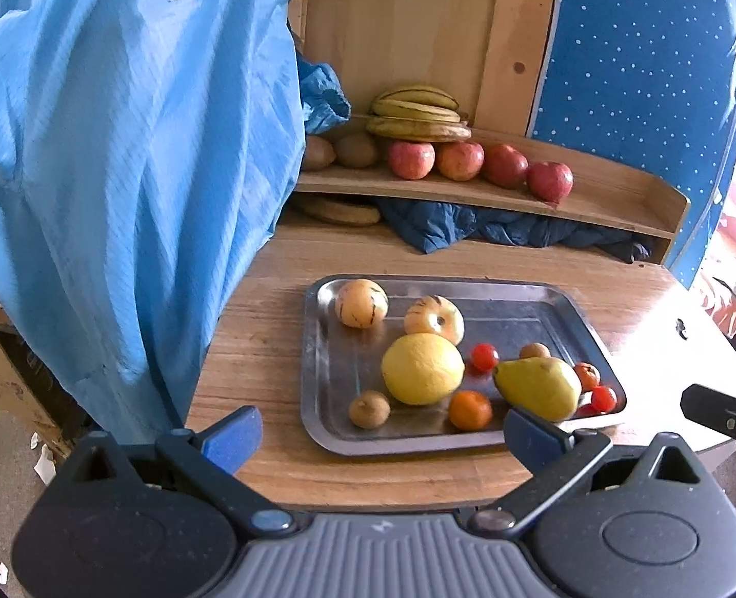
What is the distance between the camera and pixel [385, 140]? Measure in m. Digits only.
0.505
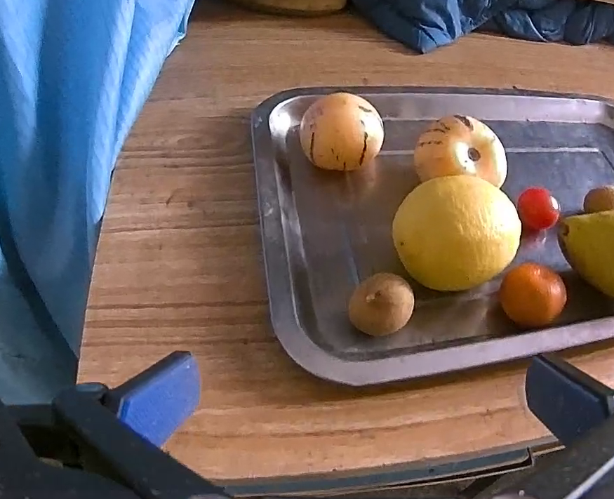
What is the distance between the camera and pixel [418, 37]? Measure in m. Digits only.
0.410
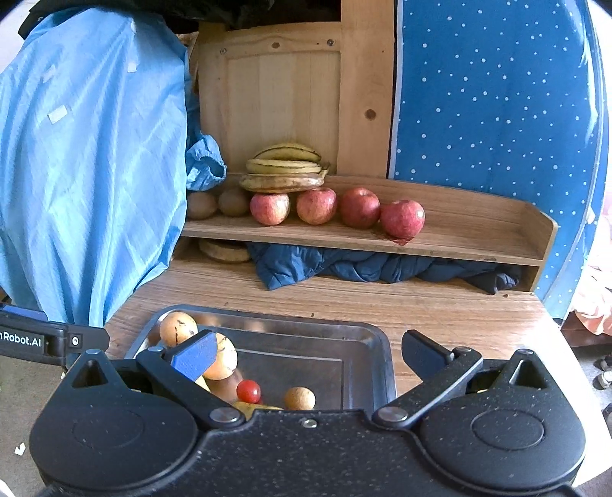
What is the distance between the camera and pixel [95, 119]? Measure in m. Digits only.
0.280
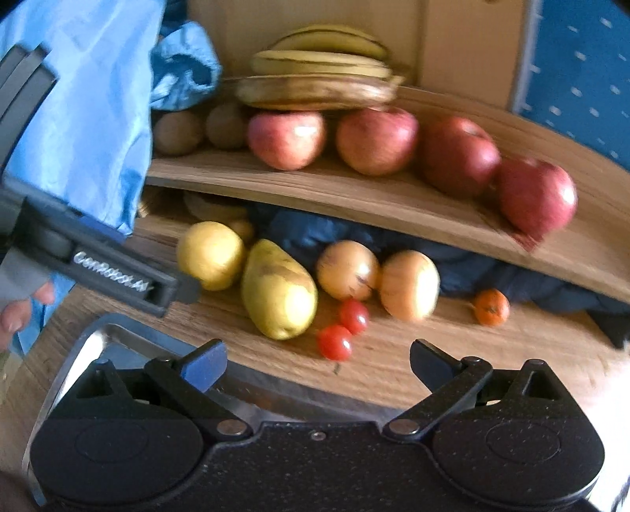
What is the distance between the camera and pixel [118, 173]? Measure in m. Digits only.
0.234
